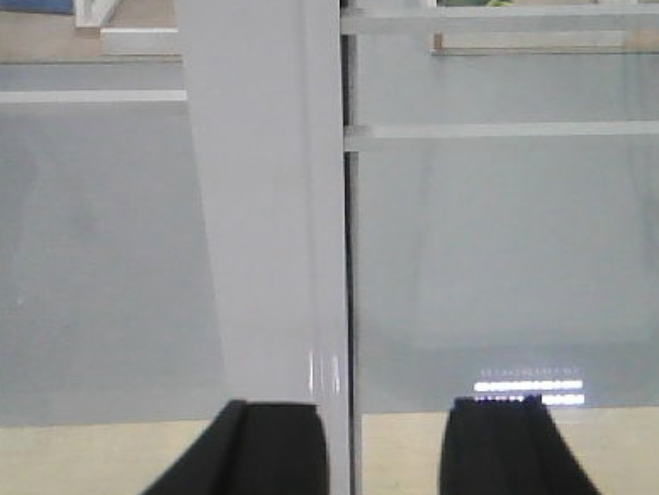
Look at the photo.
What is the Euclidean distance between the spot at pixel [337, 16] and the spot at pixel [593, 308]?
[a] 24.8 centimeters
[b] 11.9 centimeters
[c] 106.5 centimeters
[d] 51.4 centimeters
[a]
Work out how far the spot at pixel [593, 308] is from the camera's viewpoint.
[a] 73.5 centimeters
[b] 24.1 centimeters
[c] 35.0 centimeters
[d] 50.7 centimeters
[d]
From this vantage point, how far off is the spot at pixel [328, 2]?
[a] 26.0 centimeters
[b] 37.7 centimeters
[b]
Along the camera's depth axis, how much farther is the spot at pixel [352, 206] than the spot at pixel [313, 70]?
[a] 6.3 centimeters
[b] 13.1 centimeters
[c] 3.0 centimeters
[a]
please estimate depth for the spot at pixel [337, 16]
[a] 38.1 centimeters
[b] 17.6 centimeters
[a]
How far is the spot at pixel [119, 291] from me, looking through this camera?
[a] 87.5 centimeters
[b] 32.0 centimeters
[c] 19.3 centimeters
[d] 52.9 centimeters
[d]
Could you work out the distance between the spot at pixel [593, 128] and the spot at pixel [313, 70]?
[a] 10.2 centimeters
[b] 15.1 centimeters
[b]
